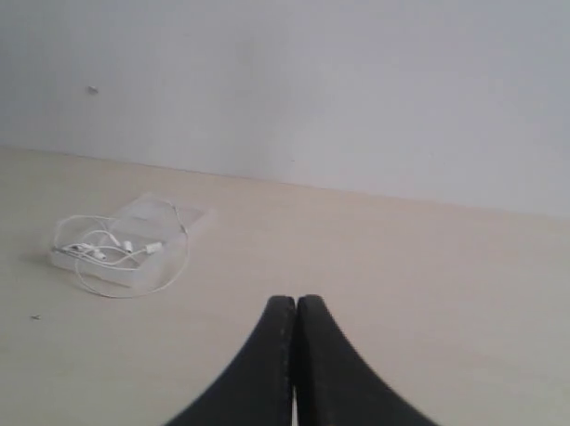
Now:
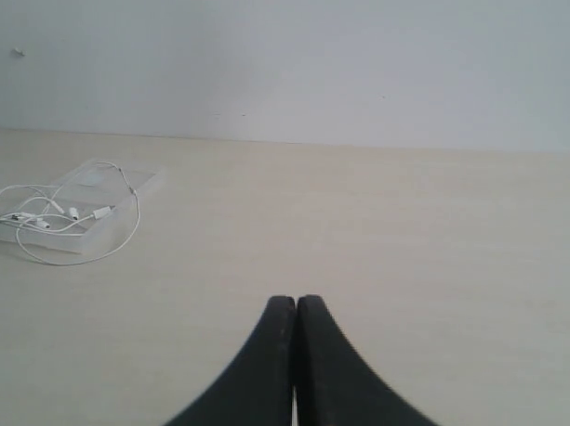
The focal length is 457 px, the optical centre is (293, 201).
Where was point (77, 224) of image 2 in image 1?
[130, 257]
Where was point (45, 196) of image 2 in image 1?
[104, 229]
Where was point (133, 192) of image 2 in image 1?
[184, 230]
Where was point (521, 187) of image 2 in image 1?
[569, 259]
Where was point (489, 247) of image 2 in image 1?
[532, 321]
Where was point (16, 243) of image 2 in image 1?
[74, 272]
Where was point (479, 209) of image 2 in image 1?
[524, 278]
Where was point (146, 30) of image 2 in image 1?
[210, 77]
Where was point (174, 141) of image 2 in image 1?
[225, 181]
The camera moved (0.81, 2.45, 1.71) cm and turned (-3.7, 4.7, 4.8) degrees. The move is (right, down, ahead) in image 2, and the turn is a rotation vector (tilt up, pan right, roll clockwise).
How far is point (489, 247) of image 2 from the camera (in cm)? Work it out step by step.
Match in image 1: (532, 321)
Lens distortion: small
Corrected for the turn = (532, 321) rotated by (3.7, -4.7, -4.8) degrees = (491, 268)
Parallax in y = 268 − 247 = 21 px
Pixels from centre = 268 − 201 = 67 px
Depth = (focal length × move down − pixels from centre × move ahead) ÷ parallax = (457 × 2.45 − 67 × 1.71) ÷ 21 = (1119.65 − 114.57) ÷ 21 = 1005.08 ÷ 21 = 47.9 cm
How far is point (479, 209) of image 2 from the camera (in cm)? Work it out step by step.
Match in image 1: (524, 278)
Lens distortion: small
Corrected for the turn = (524, 278) rotated by (3.7, -4.7, -4.8) degrees = (481, 229)
Parallax in y = 229 − 209 = 20 px
Pixels from centre = 229 − 201 = 28 px
Depth = (focal length × move down − pixels from centre × move ahead) ÷ parallax = (457 × 2.45 − 28 × 1.71) ÷ 20 = (1119.65 − 47.88) ÷ 20 = 1071.77 ÷ 20 = 53.6 cm
